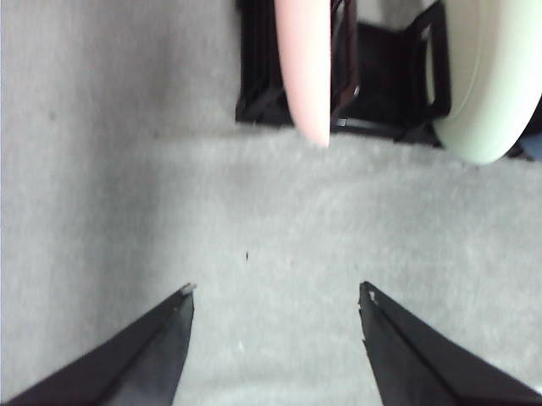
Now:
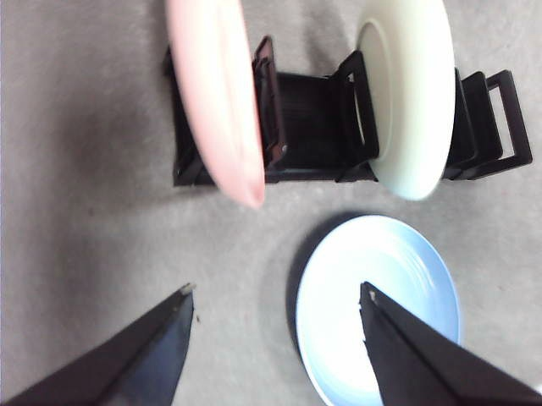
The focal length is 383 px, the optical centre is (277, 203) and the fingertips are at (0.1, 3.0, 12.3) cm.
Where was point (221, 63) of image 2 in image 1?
out of view
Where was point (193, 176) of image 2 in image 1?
[257, 113]
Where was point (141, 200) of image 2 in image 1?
[205, 130]
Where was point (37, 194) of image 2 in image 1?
[107, 108]
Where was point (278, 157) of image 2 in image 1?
[345, 102]
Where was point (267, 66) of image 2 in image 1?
[346, 4]
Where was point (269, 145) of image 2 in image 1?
[336, 91]
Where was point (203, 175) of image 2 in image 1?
[267, 114]
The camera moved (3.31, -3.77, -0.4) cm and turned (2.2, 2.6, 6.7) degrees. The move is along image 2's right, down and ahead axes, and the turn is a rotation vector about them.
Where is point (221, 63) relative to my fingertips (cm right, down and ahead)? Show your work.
In image 1: out of view, so can't triangulate
Depth ≈ 21.3 cm
Right of the camera = (x − centre x) × depth ÷ focal length = (221 − 277) × 21.3 ÷ 383 = -3.1 cm
Down from the camera = (y − centre y) × depth ÷ focal length = (63 − 203) × 21.3 ÷ 383 = -7.8 cm
From the fingertips = (right, down, depth) − fingertips = (-3.1, -7.8, 21.3) − (0.1, 3.0, 12.3) = (-3.2, -10.8, 9.0) cm
Between the fingers? no
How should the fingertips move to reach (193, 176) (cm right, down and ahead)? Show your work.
In image 1: (257, 113)
Lens distortion: small
Corrected for the turn = (257, 113) rotated by (-2.2, -2.6, -6.7) degrees = (230, 132)
Shift in y = 132 − 176 = -44 px
Pixels from centre = 132 − 203 = -71 px
Depth = (focal length × move down − pixels from centre × move ahead) ÷ shift = (383 × (-3.77) − (-71) × (-0.4)) ÷ (-44) = (-1443.91 − 28.4) ÷ (-44) = -1472.31 ÷ (-44) = 33.5 cm
Right of the camera = (x − centre x) × depth ÷ focal length = (193 − 277) × 33.5 ÷ 383 = -7.3 cm
Down from the camera = (y − centre y) × depth ÷ focal length = (176 − 203) × 33.5 ÷ 383 = -2.4 cm
From the fingertips = (right, down, depth) − fingertips = (-7.3, -2.4, 33.5) − (0.1, 3.0, 12.3) = (-7.4, -5.4, 21.2) cm
Between the fingers? no
